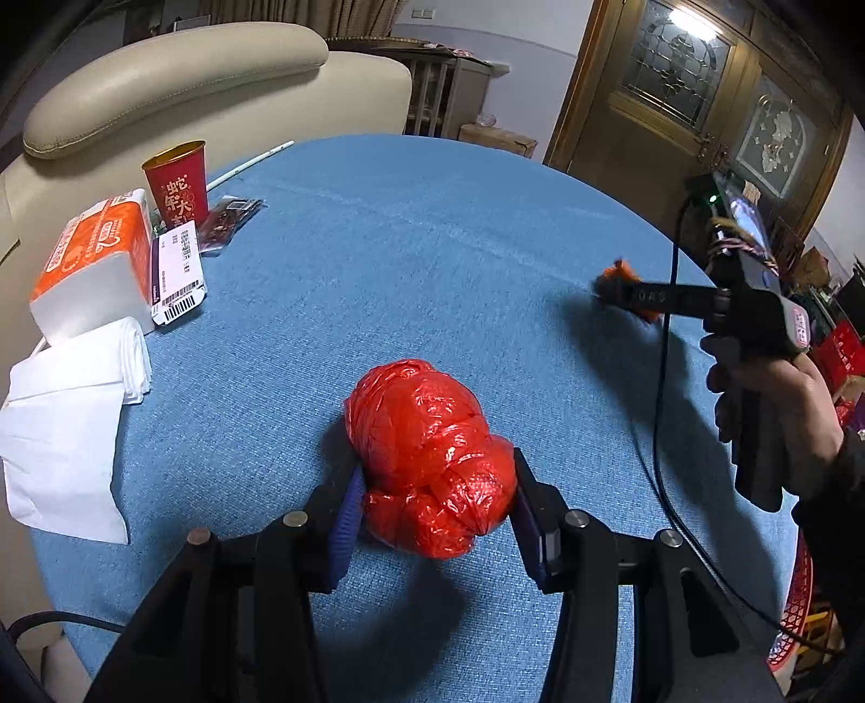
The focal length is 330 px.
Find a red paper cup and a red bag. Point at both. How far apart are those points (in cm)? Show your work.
Red paper cup: pixel (179, 184), depth ≈ 20.2 cm
Red bag: pixel (430, 455), depth ≈ 9.1 cm
Difference in the image plane ≈ 30.2 cm
Depth difference = 20.2 - 9.1 = 11.1 cm
Total distance = sqrt(difference in the image plane^2 + depth difference^2) = sqrt(30.2^2 + 11.1^2) = 32.2 cm
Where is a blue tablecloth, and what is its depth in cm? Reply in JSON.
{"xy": [406, 260], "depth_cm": 25.2}
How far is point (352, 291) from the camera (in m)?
0.220
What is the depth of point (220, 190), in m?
0.309
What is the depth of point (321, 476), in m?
0.142
